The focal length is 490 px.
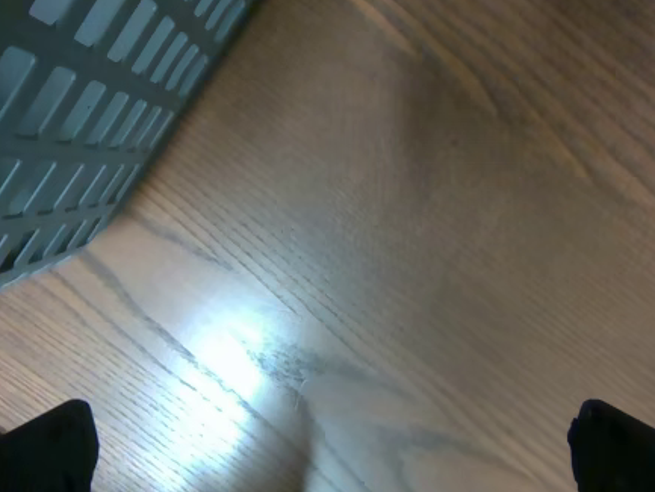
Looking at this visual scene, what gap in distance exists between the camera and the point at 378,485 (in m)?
0.338

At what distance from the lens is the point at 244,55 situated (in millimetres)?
321

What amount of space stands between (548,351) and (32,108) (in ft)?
1.031

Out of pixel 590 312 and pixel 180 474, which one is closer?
pixel 590 312

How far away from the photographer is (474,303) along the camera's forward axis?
32.4 centimetres

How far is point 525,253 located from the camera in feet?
1.045

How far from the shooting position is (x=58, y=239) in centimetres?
26.3

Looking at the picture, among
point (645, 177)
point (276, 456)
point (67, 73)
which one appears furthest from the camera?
point (276, 456)

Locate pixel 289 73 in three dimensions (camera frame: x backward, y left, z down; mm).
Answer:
(-320, 25, -111)

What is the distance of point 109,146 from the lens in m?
0.246

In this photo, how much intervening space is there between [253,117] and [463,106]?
0.136m

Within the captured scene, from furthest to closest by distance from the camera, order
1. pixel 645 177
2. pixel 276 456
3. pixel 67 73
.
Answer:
pixel 276 456 > pixel 645 177 > pixel 67 73

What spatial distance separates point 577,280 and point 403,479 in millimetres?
178

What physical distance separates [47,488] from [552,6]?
349 mm

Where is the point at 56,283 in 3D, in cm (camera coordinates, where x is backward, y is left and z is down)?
(-34.2, 19.0, 2.7)

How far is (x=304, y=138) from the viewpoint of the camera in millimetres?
323

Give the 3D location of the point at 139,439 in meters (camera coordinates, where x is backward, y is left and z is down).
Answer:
(-0.347, 0.134, 0.139)

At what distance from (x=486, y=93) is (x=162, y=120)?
200mm

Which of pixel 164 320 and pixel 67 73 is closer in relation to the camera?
pixel 67 73

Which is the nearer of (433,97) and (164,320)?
(433,97)

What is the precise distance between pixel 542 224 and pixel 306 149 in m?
0.161

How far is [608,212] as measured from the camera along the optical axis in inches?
12.32

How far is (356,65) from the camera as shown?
1.040 ft
